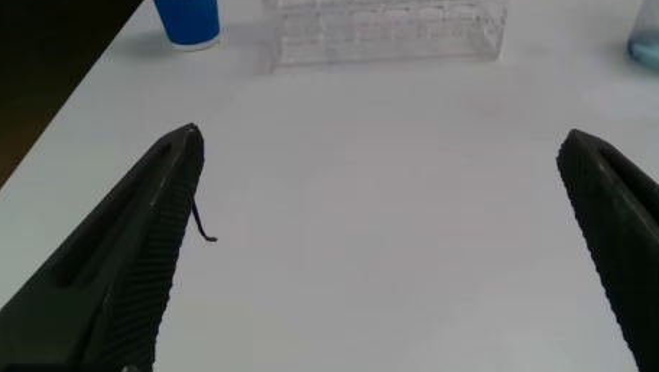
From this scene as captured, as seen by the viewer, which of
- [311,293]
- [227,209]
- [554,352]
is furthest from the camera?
[227,209]

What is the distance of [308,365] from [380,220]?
10.9 centimetres

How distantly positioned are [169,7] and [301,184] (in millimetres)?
267

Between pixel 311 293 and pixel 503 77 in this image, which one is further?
pixel 503 77

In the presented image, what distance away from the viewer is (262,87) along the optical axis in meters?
0.455

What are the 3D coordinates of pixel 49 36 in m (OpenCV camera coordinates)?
(-1.388, -0.739, 2.285)

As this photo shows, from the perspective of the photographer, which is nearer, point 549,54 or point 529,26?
point 549,54

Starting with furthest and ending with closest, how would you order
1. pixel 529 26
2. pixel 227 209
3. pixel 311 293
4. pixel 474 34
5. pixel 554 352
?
pixel 529 26
pixel 474 34
pixel 227 209
pixel 311 293
pixel 554 352

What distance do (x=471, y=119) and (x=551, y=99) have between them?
0.082 meters

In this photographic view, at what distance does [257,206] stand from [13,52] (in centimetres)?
243.8

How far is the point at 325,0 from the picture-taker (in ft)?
1.488

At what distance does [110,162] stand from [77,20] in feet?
8.064

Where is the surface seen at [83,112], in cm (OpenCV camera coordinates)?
(-23.2, -7.0, 43.8)

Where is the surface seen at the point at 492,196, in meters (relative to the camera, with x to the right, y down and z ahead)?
(0.117, 0.007, 0.335)

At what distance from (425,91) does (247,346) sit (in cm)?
28.0

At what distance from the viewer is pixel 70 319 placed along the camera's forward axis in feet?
0.228

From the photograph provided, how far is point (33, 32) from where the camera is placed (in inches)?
91.92

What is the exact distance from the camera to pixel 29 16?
2.468 metres

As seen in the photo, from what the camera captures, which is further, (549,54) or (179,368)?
(549,54)

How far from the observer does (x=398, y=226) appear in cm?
31.9

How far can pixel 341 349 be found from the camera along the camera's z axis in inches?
10.25

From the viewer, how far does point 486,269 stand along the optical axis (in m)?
0.291

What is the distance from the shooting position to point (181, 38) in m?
0.505
